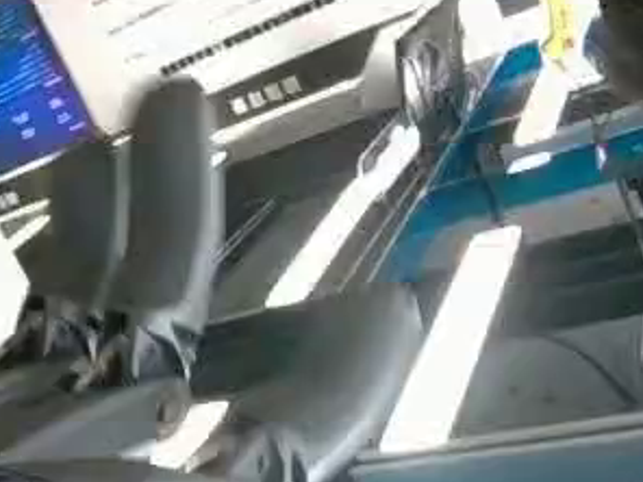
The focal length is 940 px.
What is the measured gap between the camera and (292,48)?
6.492 metres

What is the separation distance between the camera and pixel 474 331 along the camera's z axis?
118.99 inches

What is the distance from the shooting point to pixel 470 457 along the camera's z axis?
242.9 centimetres

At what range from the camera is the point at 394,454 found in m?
2.540

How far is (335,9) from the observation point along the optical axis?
20.851ft

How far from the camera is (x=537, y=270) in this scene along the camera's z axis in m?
3.349

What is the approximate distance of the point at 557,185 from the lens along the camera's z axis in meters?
4.203
